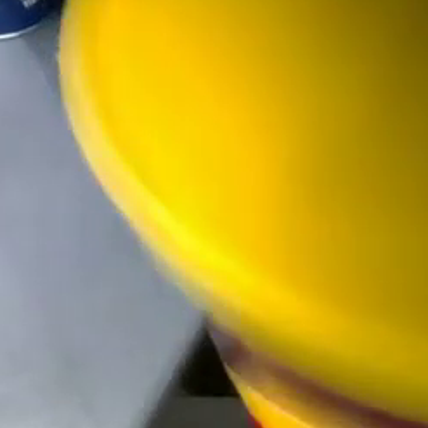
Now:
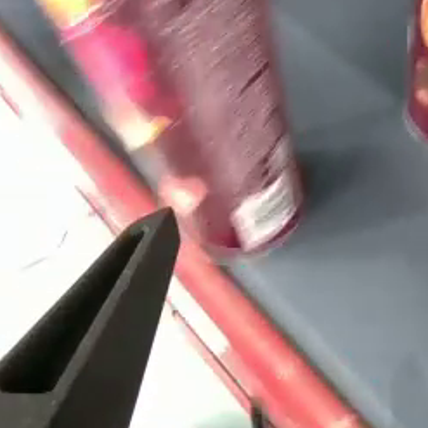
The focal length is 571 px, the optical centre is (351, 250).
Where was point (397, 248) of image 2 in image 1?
out of view
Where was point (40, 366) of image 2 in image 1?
on the gripper
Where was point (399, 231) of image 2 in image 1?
out of view
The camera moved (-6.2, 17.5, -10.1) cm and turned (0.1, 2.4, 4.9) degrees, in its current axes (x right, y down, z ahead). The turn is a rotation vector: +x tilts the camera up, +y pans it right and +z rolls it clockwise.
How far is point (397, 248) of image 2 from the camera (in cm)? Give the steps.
Same point in image 1: out of view, so can't triangulate
Depth by eye ≈ 28.1 cm
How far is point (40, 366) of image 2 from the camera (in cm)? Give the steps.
Same point in image 1: it moves with the camera, so can't triangulate
Depth by eye ≈ 8.4 cm
